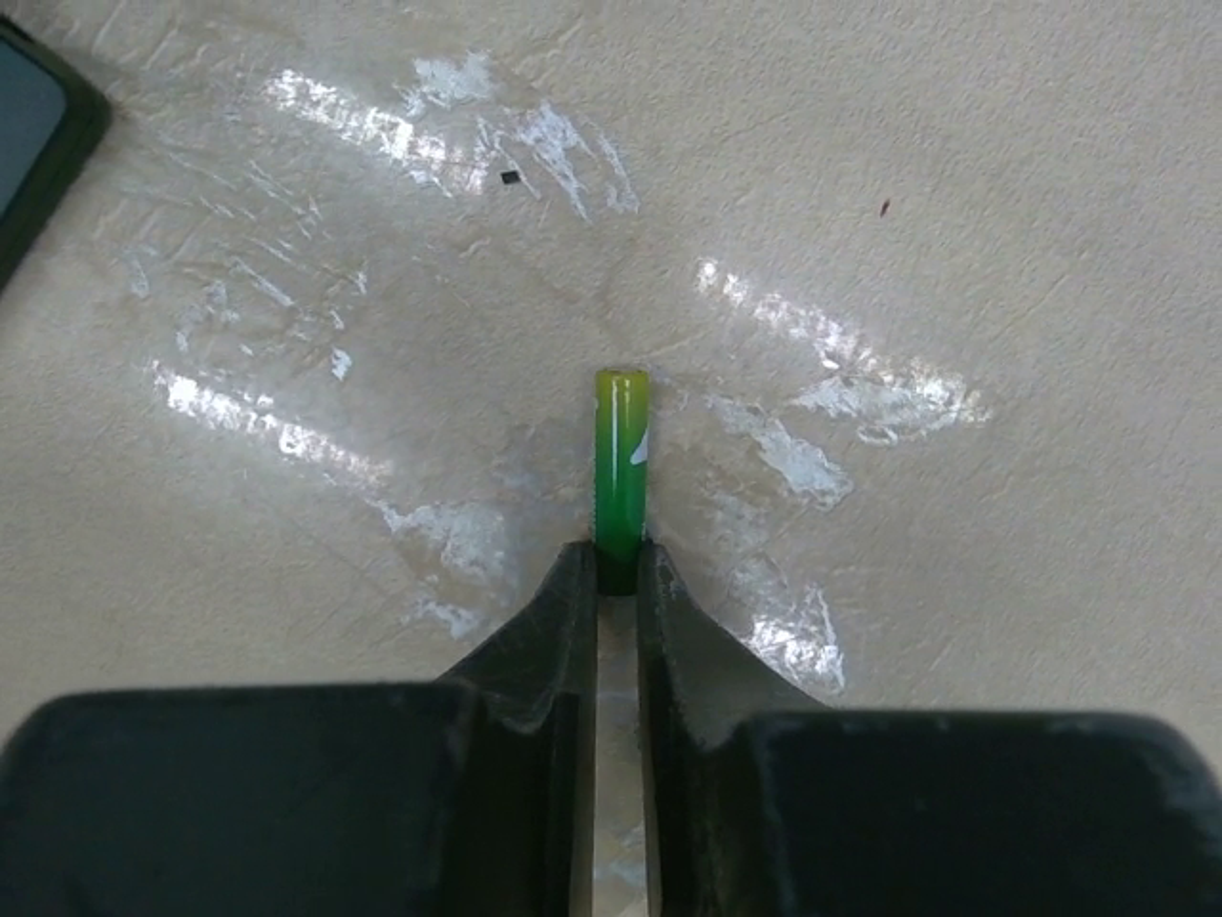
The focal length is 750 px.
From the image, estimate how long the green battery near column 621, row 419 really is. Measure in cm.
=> I'd say 4.3 centimeters.
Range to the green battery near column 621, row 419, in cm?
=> That's 13.8 centimeters.
